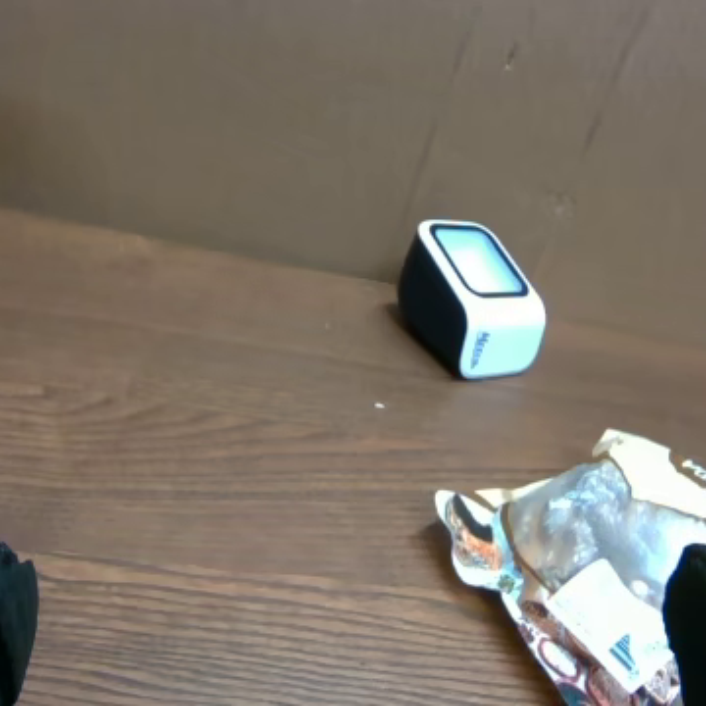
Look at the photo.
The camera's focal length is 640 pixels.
In the left-right direction, the white sticker at (614, 624) is displaced from the claw by 13 cm to the right.
In the left-right direction, the packet at (571, 542) is displaced from the claw by 12 cm to the right.
In this image, the depth of the white sticker at (614, 624) is roughly 29 cm.
